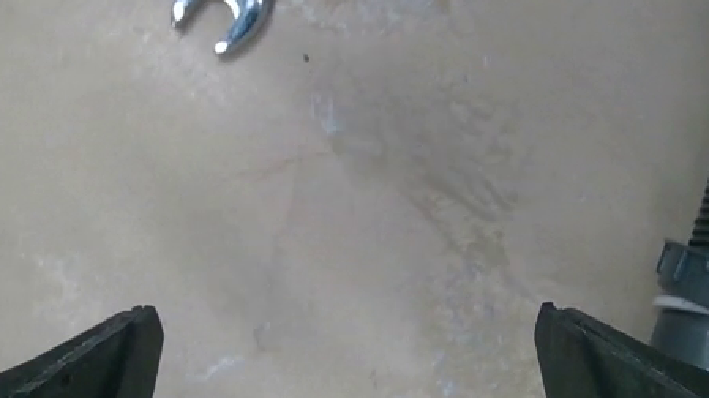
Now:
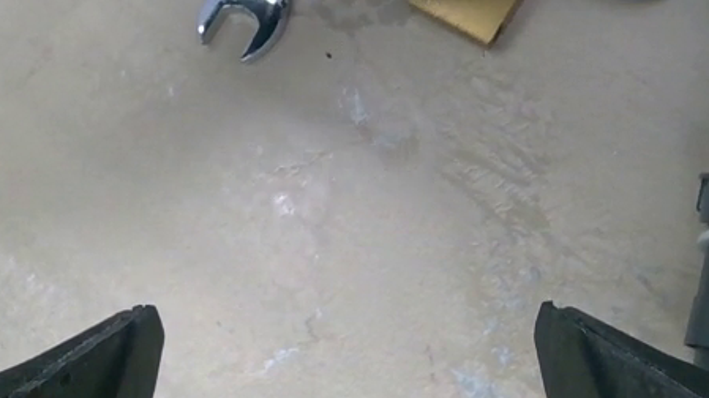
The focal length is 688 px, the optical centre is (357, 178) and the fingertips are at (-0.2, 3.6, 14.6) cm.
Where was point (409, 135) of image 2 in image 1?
[380, 152]
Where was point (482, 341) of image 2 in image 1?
[428, 372]
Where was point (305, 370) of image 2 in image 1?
[248, 380]
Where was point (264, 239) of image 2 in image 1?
[220, 242]
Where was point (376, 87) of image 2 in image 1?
[352, 98]
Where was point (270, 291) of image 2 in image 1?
[220, 296]
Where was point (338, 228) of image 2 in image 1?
[297, 240]
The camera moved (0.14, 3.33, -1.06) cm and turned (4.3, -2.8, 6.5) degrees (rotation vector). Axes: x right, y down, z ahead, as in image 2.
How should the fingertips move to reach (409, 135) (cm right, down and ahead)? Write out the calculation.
Same point in image 1: (380, 152)
Lens distortion: small
With the camera's turn undone = (380, 152) rotated by (-4.3, 2.8, -6.5) degrees = (414, 199)
Parallax in y = 199 − 135 = 64 px
Pixels from centre = 199 − 178 = 21 px
Depth = (focal length × move down − pixels from centre × move ahead) ÷ parallax = (688 × 3.33 − 21 × (-1.06)) ÷ 64 = (2291.04 − (-22.26)) ÷ 64 = 2313.3 ÷ 64 = 36.1 cm
Right of the camera = (x − centre x) × depth ÷ focal length = (409 − 357) × 36.1 ÷ 688 = 2.7 cm
Down from the camera = (y − centre y) × depth ÷ focal length = (135 − 178) × 36.1 ÷ 688 = -2.3 cm
Offset = (right, down, depth) − fingertips = (2.7, -2.3, 36.1) − (-0.2, 3.6, 14.6) = (2.9, -5.9, 21.5) cm
Is that point where the fingertips would close? no
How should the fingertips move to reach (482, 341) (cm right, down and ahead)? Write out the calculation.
Same point in image 1: (428, 372)
Lens distortion: small
With the camera's turn undone = (428, 372) rotated by (-4.3, 2.8, -6.5) degrees = (490, 419)
Parallax in y = 419 − 341 = 78 px
Pixels from centre = 419 − 178 = 241 px
Depth = (focal length × move down − pixels from centre × move ahead) ÷ parallax = (688 × 3.33 − 241 × (-1.06)) ÷ 78 = (2291.04 − (-255.46)) ÷ 78 = 2546.5 ÷ 78 = 32.6 cm
Right of the camera = (x − centre x) × depth ÷ focal length = (482 − 357) × 32.6 ÷ 688 = 5.9 cm
Down from the camera = (y − centre y) × depth ÷ focal length = (341 − 178) × 32.6 ÷ 688 = 7.7 cm
Offset = (right, down, depth) − fingertips = (5.9, 7.7, 32.6) − (-0.2, 3.6, 14.6) = (6.1, 4.1, 18.0) cm
Is that point where the fingertips would close? no
